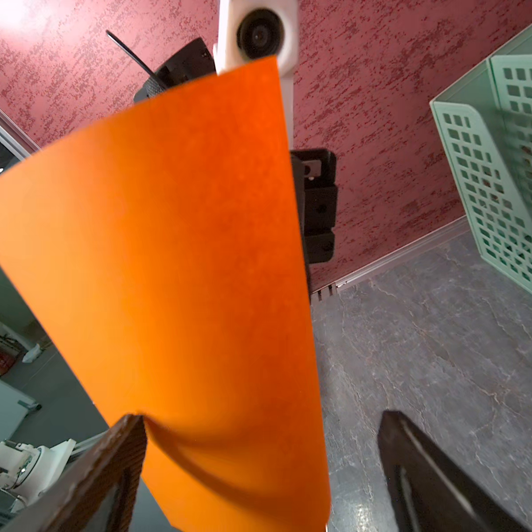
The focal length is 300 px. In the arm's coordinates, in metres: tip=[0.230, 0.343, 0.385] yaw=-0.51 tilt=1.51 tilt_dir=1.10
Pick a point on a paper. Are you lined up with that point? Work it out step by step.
Paper: pixel (168, 258)
Going straight down, the gripper lands at: (321, 488)
Offset right in the picture ≈ 0.014 m (measured in the arm's xy plane; from this camera angle, the point appears left of the landing spot)
Offset up in the picture ≈ 0.004 m
Picture right, in the arm's axes = (cos(yaw), sin(yaw)) = (cos(-0.51), sin(-0.51)) = (0.873, -0.488)
Picture up, in the arm's axes = (-sin(yaw), cos(yaw)) = (0.488, 0.873)
Move = offset right × picture right + offset up × picture up = 0.014 × (0.873, -0.488) + 0.004 × (0.488, 0.873) = (0.014, -0.003) m
Goal = tip + move = (0.230, 0.343) + (0.014, -0.003) = (0.244, 0.340) m
Distance to move = √(0.014² + (-0.003)²) = 0.014 m
Lined up (within 0.02 m)? 0.014 < 0.02, so yes
